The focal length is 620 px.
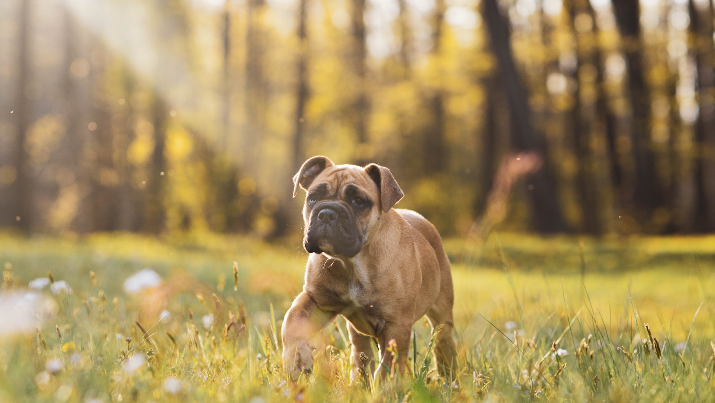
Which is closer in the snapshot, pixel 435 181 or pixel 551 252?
pixel 551 252

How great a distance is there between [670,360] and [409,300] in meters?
1.74

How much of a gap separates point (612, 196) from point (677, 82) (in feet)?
22.3

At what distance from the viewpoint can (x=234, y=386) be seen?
3.03 meters

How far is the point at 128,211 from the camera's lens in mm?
25006

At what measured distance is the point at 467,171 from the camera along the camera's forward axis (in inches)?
314

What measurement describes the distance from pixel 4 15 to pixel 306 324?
24.8 m

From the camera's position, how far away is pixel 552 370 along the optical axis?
406 cm

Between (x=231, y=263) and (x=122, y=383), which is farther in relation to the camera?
(x=231, y=263)

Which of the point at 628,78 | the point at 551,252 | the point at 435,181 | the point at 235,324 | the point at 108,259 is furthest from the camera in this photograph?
the point at 435,181

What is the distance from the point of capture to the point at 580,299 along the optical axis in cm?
808

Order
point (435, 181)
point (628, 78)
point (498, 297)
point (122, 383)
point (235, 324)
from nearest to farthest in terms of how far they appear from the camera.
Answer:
1. point (122, 383)
2. point (235, 324)
3. point (498, 297)
4. point (628, 78)
5. point (435, 181)

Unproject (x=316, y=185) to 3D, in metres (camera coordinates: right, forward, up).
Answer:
(-0.27, 4.05, 0.10)

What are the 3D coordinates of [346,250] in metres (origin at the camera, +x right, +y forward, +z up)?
(-0.07, 3.63, -0.29)

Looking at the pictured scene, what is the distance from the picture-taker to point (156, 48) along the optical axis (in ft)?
70.4

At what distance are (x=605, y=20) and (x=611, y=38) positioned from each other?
8.71 feet

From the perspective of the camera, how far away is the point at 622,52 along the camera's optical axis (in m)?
19.5

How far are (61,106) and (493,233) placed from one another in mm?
27037

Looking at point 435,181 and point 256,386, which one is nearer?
point 256,386

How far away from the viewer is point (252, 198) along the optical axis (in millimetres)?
23361

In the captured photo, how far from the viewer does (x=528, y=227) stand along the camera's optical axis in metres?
31.3

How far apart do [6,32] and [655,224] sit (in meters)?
25.0

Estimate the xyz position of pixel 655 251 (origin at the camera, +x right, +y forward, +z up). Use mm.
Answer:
(7045, 15087, -1208)
